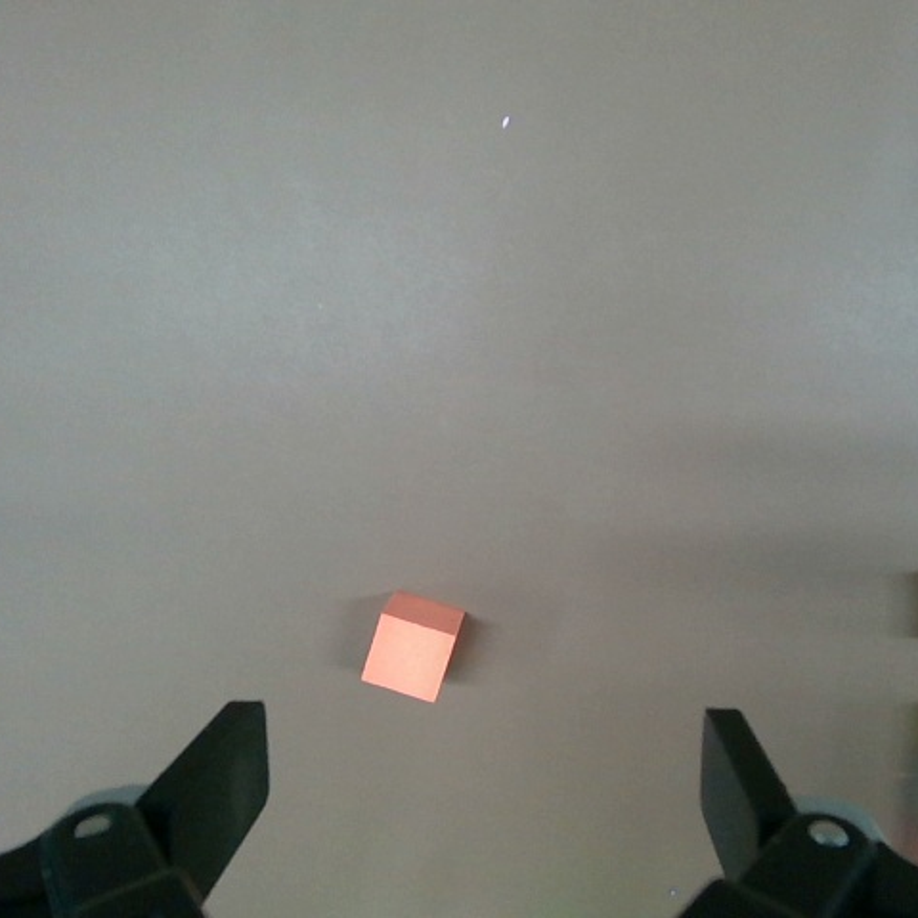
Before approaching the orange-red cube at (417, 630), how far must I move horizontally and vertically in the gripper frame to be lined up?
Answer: Left 8.0cm / down 10.3cm.
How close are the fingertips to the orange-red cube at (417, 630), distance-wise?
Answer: 43.2cm.
